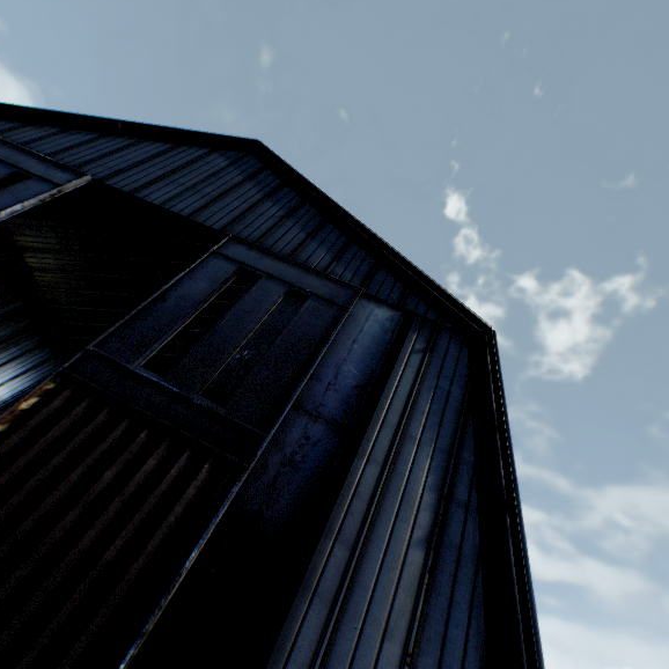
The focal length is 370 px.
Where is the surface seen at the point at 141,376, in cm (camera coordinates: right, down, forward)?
(-421, 92, 813)

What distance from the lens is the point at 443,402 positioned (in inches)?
361

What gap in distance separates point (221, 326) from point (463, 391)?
639cm

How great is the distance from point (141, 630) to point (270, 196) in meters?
13.1

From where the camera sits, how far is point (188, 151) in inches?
614

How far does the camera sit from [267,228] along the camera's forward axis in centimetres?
1284

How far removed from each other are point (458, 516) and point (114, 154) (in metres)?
16.9

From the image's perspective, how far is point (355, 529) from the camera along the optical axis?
6.92 metres

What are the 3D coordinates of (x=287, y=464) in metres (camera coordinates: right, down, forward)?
(-0.95, 2.63, 7.50)

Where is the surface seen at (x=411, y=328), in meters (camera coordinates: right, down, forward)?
(2.23, -0.19, 10.71)

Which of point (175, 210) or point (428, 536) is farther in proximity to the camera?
point (175, 210)

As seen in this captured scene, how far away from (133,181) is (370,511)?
44.4ft

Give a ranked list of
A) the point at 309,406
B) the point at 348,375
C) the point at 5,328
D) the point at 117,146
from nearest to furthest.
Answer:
1. the point at 309,406
2. the point at 348,375
3. the point at 117,146
4. the point at 5,328

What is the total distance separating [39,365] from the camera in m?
25.0

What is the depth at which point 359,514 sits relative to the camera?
7.11 metres

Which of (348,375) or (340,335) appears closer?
(348,375)

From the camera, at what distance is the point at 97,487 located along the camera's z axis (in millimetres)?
6568

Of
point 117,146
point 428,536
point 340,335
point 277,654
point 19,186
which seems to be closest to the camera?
point 277,654

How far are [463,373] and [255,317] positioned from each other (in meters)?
5.74

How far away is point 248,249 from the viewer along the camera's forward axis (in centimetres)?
1164

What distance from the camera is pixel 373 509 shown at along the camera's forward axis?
7203 millimetres

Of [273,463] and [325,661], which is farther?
[273,463]

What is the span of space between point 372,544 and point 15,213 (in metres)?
13.4
